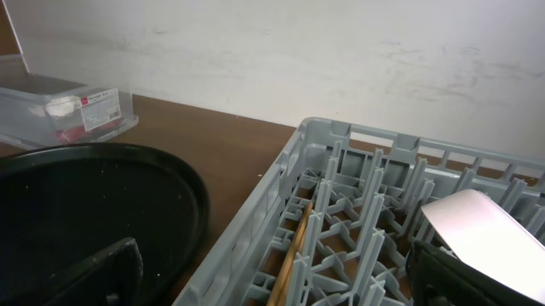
Of the two, point x=137, y=52 and point x=383, y=101, which is closest to the camera?
Point x=383, y=101

Depth estimate for point x=295, y=19, please. (in centimetres)
55.4 cm

please estimate depth for point x=226, y=263
(in centimetres)
20.1 cm

Can you tell how far point x=500, y=122 is from the camera? (in centimetres)
51.0 cm

distance camera point x=240, y=174
(in centimetres)
45.8 cm

How far would I have to move to get from point x=295, y=19 to point x=383, y=101 in a straight line? (in centimetres)
24.3 cm

